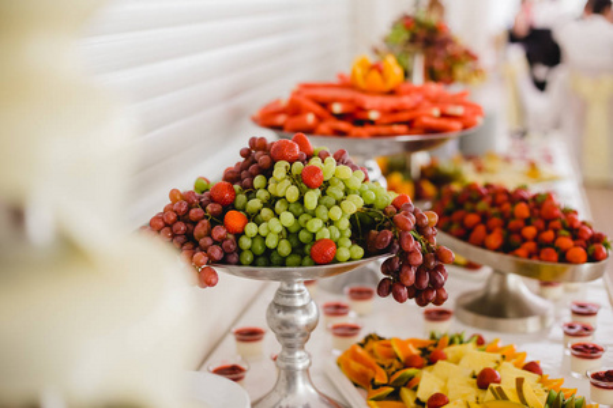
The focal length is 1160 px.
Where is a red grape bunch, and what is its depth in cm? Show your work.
Pixel: (412, 255)
Edge pixels: (397, 196), (424, 305)
Size in the image = sqrt((424 - 397)**2 + (305 - 196)**2) = 112 px
Real size ~ 14.4 cm
Depth = focal length * real size / size in the image = 1160 * 14.4 / 112 = 149.1 cm
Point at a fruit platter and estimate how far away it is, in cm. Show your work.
Pixel: (372, 110)
Edge pixels: (260, 110), (481, 113)
Size in the image = sqrt((481 - 260)**2 + (113 - 110)**2) = 221 px
Real size ~ 39.9 cm
Depth = focal length * real size / size in the image = 1160 * 39.9 / 221 = 209.4 cm
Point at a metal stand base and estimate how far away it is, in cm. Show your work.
Pixel: (504, 306)
Edge pixels: (457, 301), (552, 312)
Size in the image = sqrt((552 - 457)**2 + (312 - 301)**2) = 96 px
Real size ~ 16.3 cm
Depth = focal length * real size / size in the image = 1160 * 16.3 / 96 = 197.0 cm
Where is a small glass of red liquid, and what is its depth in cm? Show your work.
Pixel: (230, 369)
Edge pixels: (209, 366), (248, 370)
Size in the image = sqrt((248 - 209)**2 + (370 - 366)**2) = 39 px
Real size ~ 5.9 cm
Depth = focal length * real size / size in the image = 1160 * 5.9 / 39 = 175.5 cm
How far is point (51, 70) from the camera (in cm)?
101.3
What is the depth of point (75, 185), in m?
1.019
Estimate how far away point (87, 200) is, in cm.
102.3
